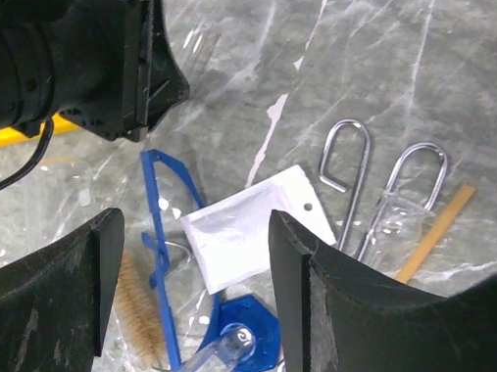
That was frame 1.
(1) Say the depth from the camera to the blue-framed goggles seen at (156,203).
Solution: 11.8 inches
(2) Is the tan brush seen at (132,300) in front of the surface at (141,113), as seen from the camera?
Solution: no
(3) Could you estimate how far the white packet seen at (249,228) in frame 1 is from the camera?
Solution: 12.0 inches
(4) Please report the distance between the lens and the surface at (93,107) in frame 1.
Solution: 9.4 inches
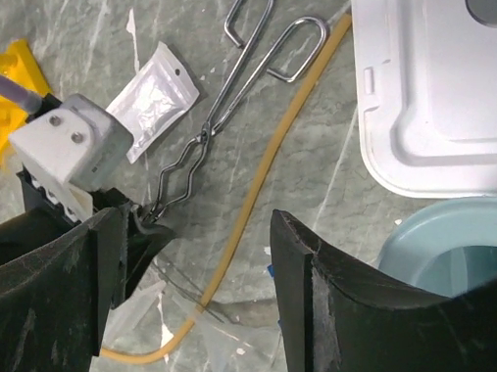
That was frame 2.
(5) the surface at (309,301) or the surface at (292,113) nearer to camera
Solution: the surface at (309,301)
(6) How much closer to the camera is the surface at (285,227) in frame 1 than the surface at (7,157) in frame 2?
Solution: 14.3 inches
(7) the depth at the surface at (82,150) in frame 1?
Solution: 14.0 inches
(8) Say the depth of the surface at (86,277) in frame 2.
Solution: 4.2 inches
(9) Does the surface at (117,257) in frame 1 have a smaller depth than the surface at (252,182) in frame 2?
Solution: yes
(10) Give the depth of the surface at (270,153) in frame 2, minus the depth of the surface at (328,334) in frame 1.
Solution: 9.4 inches
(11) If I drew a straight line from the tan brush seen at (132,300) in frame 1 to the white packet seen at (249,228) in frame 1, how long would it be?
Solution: 4.1 inches
